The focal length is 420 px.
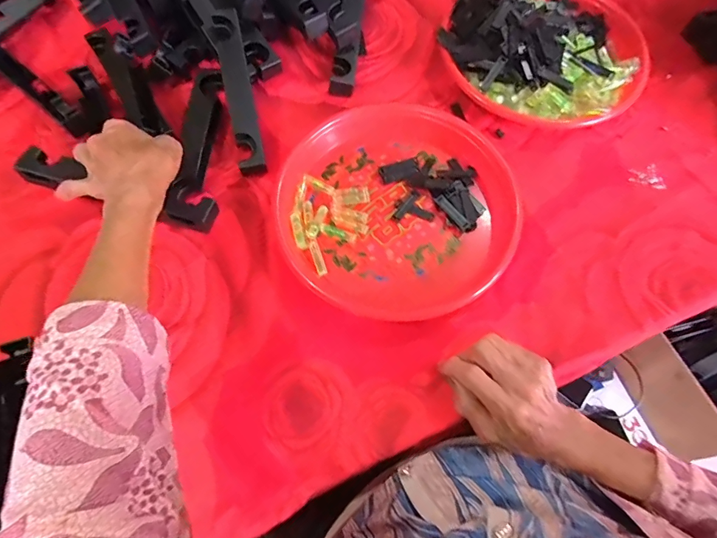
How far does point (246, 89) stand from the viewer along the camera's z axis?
473mm

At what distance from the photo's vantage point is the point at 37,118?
0.52m

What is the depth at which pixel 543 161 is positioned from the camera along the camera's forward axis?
0.48 m

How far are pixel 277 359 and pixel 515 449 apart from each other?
0.763 ft

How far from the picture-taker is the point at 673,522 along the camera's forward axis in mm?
349

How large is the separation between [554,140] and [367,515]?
0.45m

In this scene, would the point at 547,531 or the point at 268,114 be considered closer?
the point at 547,531

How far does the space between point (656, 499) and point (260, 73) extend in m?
0.59

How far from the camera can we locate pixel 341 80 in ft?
1.64

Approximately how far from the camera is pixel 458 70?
1.626 feet

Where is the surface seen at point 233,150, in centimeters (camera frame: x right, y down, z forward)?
(-14.8, -14.1, 49.4)

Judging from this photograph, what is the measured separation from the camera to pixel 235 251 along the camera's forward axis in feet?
1.46

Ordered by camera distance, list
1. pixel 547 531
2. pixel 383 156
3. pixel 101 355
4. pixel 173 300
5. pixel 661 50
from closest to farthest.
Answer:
pixel 101 355, pixel 547 531, pixel 173 300, pixel 383 156, pixel 661 50

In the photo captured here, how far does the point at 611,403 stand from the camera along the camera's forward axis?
778 millimetres

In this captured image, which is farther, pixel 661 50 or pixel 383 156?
pixel 661 50

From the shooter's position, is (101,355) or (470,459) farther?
(470,459)

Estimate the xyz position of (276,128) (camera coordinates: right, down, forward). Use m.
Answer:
(-0.099, -0.171, 0.505)

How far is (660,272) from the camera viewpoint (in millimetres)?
436

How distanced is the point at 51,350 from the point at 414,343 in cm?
28.3

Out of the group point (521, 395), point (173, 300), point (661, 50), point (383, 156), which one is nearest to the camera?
point (521, 395)

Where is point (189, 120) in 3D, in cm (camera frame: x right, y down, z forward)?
(-20.0, -17.5, 49.6)

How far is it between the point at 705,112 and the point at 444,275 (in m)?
0.40

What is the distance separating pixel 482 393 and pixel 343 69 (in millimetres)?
412
